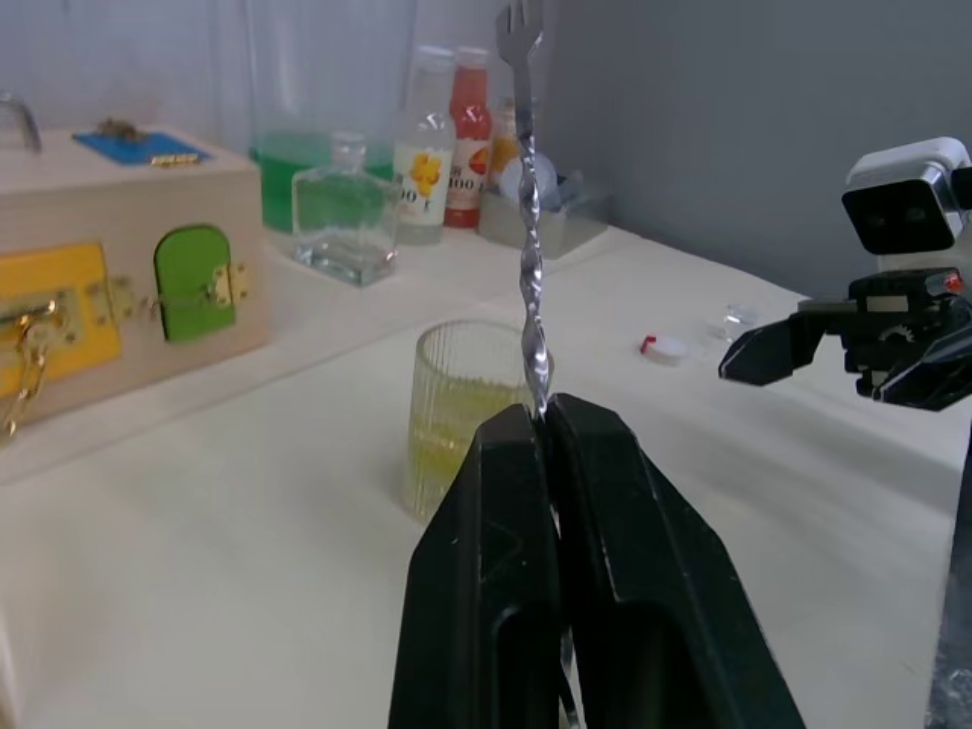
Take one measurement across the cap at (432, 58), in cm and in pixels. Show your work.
Real span: about 3.9 cm
Edges: (415, 58), (454, 58)
Span in pixels = 454 - 415 = 39 px
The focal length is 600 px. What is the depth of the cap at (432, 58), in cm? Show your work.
Depth = focal length * real span / span in pixels = 600 * 3.9 / 39 = 60.0 cm
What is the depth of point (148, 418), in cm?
35.6
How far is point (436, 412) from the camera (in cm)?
27.7
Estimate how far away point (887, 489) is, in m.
0.393
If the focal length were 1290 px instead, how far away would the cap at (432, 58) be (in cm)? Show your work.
Depth = focal length * real span / span in pixels = 1290 * 3.9 / 39 = 129.0 cm
